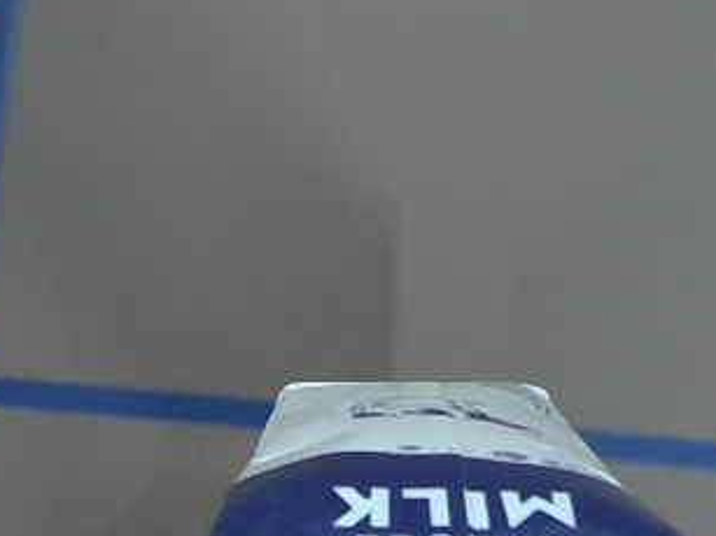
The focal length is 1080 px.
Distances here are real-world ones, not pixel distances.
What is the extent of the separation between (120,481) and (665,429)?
192mm

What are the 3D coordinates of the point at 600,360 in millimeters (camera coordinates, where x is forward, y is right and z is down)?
(384, 86, 32)

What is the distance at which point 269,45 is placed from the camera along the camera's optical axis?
1.239 ft

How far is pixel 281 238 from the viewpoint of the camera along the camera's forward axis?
381mm

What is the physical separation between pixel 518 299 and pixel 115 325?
5.56 inches

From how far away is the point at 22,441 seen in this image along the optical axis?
0.381 meters

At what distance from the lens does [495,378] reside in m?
0.384

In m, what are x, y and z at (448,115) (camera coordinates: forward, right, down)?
(0.380, 0.032, -0.054)

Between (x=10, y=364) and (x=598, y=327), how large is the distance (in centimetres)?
20.5

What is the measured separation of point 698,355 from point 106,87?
0.751ft

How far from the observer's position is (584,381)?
384mm

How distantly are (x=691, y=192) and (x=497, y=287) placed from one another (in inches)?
3.03

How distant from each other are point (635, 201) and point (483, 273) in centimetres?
6.0

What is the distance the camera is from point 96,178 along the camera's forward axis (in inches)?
14.89

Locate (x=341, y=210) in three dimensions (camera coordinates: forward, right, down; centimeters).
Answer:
(38.1, -0.6, -2.0)

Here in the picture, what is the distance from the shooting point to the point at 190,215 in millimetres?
380

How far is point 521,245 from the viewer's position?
38.2 centimetres

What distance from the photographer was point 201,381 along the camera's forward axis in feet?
1.253
